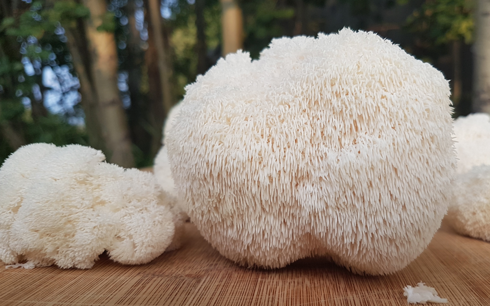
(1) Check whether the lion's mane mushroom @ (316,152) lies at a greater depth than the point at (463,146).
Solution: No.
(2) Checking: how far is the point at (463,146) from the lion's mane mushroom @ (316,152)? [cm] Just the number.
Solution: 15.8
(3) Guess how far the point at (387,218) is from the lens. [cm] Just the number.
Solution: 20.0
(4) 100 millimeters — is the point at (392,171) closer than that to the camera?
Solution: No.
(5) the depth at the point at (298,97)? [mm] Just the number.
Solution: 211
